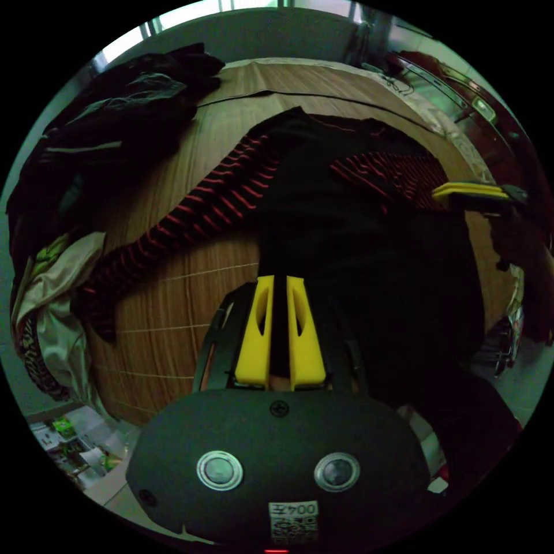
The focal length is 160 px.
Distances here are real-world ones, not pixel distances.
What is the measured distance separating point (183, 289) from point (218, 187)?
17.5 centimetres

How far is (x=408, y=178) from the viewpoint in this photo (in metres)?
0.266

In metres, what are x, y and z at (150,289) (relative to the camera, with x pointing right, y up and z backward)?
(-0.221, -0.012, -0.228)

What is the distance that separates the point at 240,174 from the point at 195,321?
252 millimetres

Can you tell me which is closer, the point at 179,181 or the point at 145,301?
the point at 145,301

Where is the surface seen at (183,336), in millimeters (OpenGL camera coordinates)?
(-147, -84, -219)

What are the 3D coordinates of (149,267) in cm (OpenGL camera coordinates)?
(-22.1, 2.5, -22.6)

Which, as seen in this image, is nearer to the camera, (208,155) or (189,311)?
(189,311)

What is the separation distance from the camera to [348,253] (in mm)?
237

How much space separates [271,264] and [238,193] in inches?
5.25

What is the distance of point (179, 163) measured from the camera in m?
0.268

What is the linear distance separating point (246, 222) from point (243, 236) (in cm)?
2.2

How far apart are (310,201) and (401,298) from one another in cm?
22.6

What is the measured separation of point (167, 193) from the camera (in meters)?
0.256

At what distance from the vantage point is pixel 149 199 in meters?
0.255

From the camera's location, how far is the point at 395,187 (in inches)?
10.08

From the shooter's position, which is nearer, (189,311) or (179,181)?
(189,311)

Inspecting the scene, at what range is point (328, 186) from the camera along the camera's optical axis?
25.1 centimetres

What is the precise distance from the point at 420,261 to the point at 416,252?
0.020 meters

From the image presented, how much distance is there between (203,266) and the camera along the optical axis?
23.6cm

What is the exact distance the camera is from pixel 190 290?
230 millimetres
